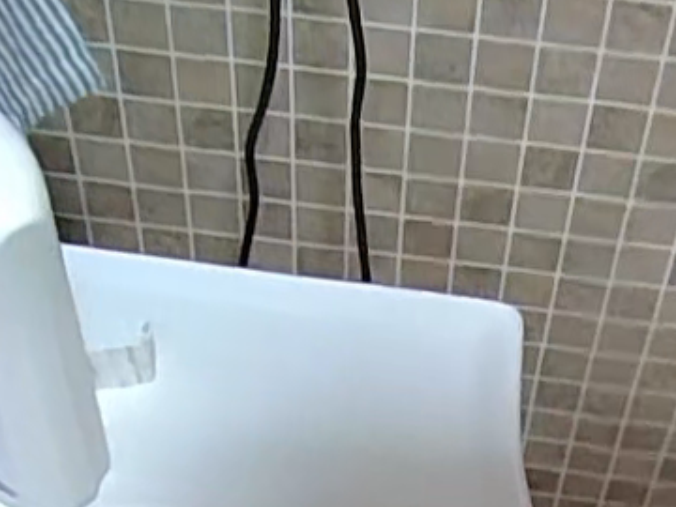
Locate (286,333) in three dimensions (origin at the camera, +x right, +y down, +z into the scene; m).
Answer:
(-0.032, 0.050, 0.699)

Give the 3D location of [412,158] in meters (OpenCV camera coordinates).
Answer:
(0.054, -0.069, 0.796)

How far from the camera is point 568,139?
75.8cm

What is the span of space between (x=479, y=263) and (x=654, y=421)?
0.239 metres

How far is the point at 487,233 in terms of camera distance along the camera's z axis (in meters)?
0.834

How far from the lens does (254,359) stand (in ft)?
2.284

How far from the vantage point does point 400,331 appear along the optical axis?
69.9 cm

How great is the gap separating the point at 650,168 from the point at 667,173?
0.045ft

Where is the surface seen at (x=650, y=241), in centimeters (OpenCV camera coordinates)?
(23.6, -0.9, 81.1)

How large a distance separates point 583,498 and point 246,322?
0.492 metres

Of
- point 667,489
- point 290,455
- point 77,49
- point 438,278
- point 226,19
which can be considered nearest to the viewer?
point 77,49

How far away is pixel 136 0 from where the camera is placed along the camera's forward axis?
0.744 metres

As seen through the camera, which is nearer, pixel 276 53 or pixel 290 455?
pixel 290 455

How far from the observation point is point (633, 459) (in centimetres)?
99.9

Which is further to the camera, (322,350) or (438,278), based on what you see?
(438,278)

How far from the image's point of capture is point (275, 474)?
0.655m

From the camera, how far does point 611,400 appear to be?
3.113 feet

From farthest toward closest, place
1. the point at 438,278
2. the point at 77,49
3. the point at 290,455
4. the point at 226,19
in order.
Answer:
the point at 438,278 → the point at 226,19 → the point at 290,455 → the point at 77,49

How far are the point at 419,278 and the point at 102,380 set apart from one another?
0.309 m

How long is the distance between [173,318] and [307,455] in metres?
0.120

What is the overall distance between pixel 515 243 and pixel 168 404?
0.303 m

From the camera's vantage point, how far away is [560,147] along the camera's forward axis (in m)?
0.764

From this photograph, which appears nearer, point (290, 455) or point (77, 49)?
point (77, 49)
